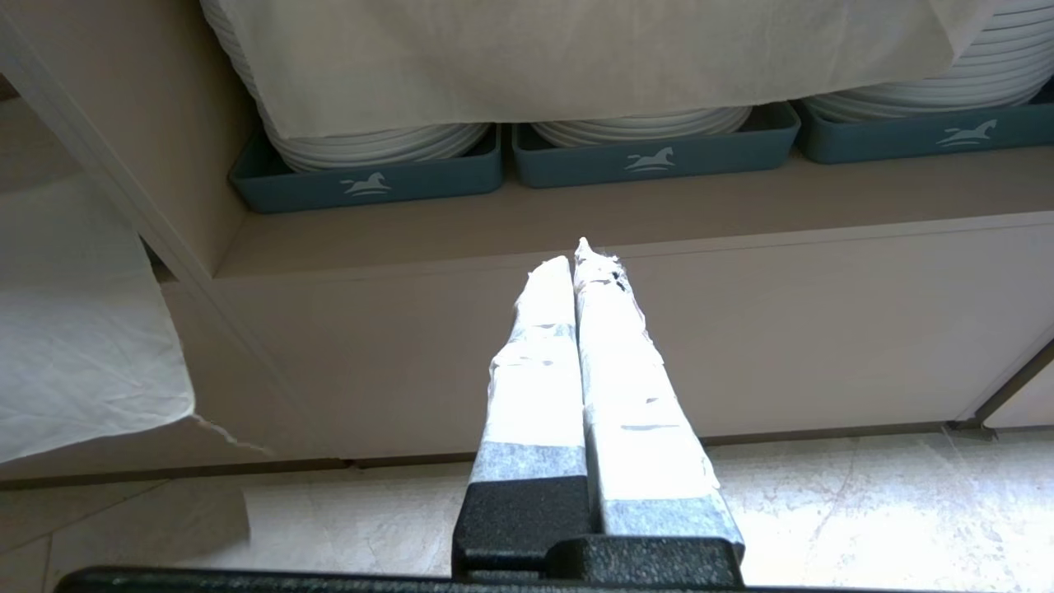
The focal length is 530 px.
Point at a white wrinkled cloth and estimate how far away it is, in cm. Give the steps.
Position in the image: (364, 64)
Endpoints: (249, 69), (945, 69)
Apparent span = 945 - 249 = 696 px
Real span ~ 54.5 cm
Depth = focal length * real span / apparent span = 530 * 54.5 / 696 = 41.5 cm
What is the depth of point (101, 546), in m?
0.728
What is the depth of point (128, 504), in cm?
76.5
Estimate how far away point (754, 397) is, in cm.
60.9
